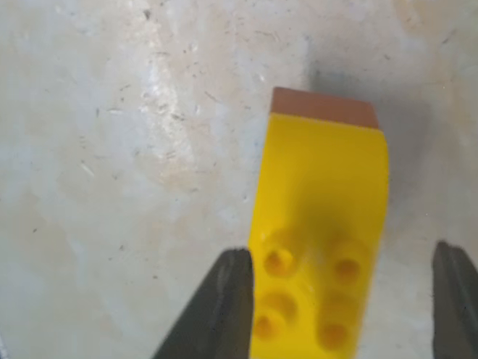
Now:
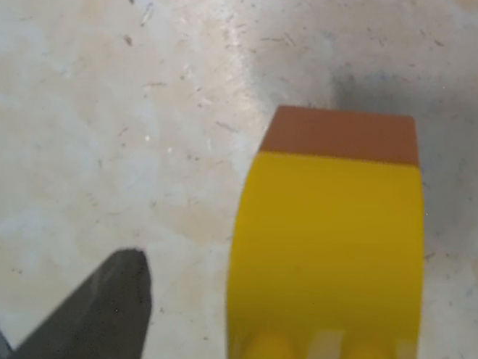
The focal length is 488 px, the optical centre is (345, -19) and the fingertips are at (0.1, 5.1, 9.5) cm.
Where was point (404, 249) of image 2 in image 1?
[376, 185]
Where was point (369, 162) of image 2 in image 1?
[355, 126]
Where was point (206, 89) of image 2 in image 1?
[202, 64]
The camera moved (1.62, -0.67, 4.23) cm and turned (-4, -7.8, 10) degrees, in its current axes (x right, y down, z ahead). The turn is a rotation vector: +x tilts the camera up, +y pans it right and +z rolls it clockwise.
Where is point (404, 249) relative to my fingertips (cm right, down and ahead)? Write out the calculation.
In image 1: (376, 185)
Lens distortion: small
Corrected for the turn = (376, 185) rotated by (4, 7.8, -10) degrees = (474, 136)
Shift in y = 136 - 249 = -113 px
Pixels from centre = 136 - (-19) = 155 px
Depth = (focal length × move down - pixels from centre × move ahead) / shift = (488 × (-0.67) - 155 × 4.23) / (-113) = (-326.96 - 655.65) / (-113) = -982.61 / (-113) = 8.7 cm
Right of the camera ≈ 1.0 cm
Down from the camera ≈ 4.4 cm
From the fingertips = (right, down, depth) - fingertips = (1.0, 4.4, 8.7) - (0.1, 5.1, 9.5) = (0.9, -0.7, -0.8) cm
Between the fingers? yes
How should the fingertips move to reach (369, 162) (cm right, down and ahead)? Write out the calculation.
In image 1: (355, 126)
Lens distortion: small
Corrected for the turn = (355, 126) rotated by (4, 7.8, -10) degrees = (443, 82)
Shift in y = 82 - 162 = -80 px
Pixels from centre = 82 - (-19) = 101 px
Depth = (focal length × move down - pixels from centre × move ahead) / shift = (488 × (-0.67) - 101 × 4.23) / (-80) = (-326.96 - 427.23) / (-80) = -754.19 / (-80) = 9.4 cm
Right of the camera ≈ 0.5 cm
Down from the camera ≈ 3.2 cm
From the fingertips = (right, down, depth) - fingertips = (0.5, 3.2, 9.4) - (0.1, 5.1, 9.5) = (0.4, -1.9, -0.1) cm
Between the fingers? maybe
